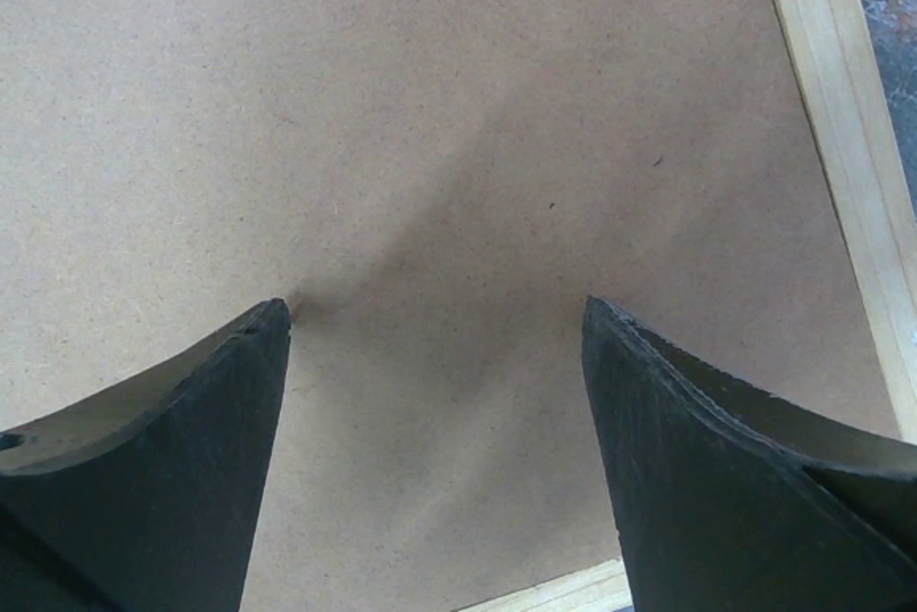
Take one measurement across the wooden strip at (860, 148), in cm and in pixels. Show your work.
True size: about 1.6 cm
Opposite edges: (822, 159), (894, 140)
Size in the image = sqrt((894 - 822)^2 + (159 - 140)^2) = 74 px
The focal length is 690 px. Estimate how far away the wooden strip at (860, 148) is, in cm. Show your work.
Depth = focal length * true size / size in the image = 690 * 1.6 / 74 = 14.9 cm
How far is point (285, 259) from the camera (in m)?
0.160
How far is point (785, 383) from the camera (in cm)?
17.0
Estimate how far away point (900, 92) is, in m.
0.153
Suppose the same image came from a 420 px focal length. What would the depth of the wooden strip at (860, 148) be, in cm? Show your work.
Depth = focal length * true size / size in the image = 420 * 1.6 / 74 = 9.1 cm
